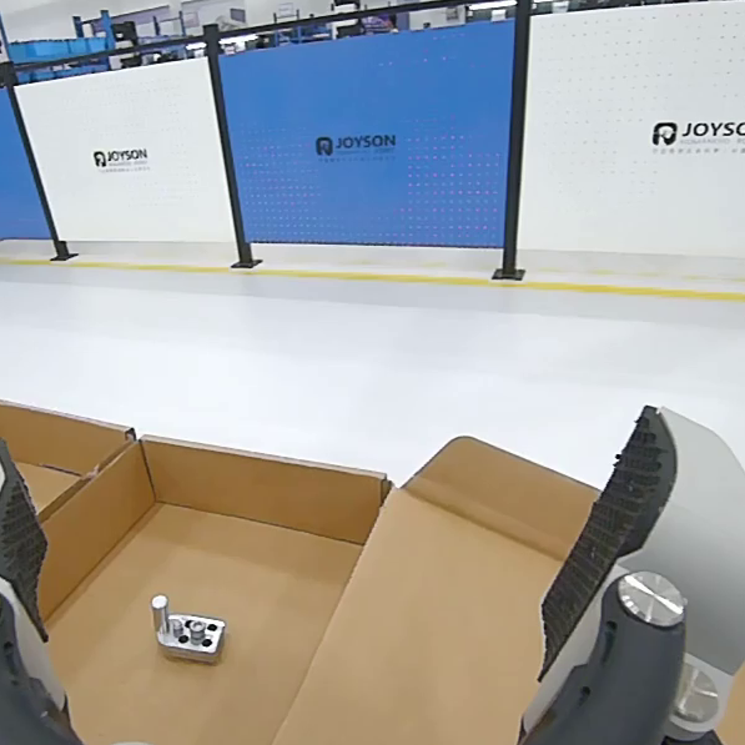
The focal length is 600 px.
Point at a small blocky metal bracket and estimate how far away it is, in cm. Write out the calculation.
Pixel: (189, 640)
Edge pixels: (153, 620), (222, 648)
Span in pixels = sqrt((222 - 153)**2 + (648 - 620)**2) = 74 px
Real span ~ 4.8 cm
Depth = focal length * real span / span in pixels = 600 * 4.8 / 74 = 38.9 cm
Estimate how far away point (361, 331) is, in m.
2.186
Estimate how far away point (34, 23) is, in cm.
603.7
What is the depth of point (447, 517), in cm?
38.8
